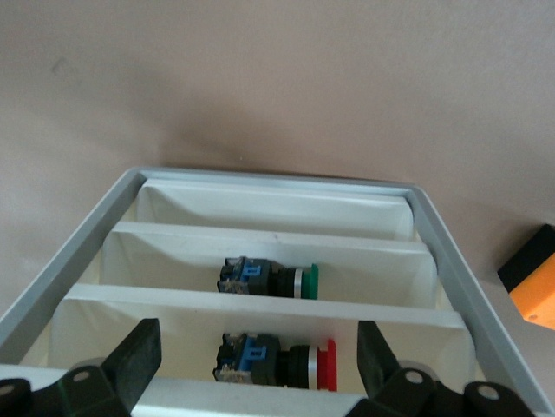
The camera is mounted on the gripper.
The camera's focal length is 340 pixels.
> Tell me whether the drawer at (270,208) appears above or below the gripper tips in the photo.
Above.
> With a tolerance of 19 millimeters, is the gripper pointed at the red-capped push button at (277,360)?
Nope.
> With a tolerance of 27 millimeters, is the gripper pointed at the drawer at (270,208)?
Nope.
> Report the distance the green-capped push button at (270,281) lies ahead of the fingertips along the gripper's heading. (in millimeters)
100 millimeters.
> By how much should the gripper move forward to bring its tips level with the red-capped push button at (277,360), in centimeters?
4.9 centimeters.
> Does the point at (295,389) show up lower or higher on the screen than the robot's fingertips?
Lower.
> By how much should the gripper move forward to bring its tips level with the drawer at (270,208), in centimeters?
16.8 centimeters.
